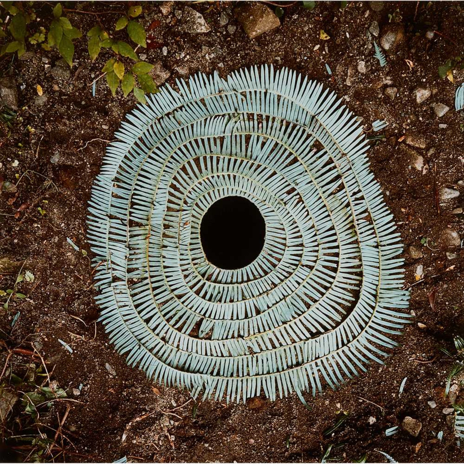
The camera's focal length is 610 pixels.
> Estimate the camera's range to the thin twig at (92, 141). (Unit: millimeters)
1183 millimeters
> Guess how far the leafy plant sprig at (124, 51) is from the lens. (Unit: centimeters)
107.7 centimeters
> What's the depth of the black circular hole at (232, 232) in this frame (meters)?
1.130 meters
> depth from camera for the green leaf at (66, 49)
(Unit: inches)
41.5 inches
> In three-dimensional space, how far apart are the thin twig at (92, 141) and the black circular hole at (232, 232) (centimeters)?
32.7 centimeters
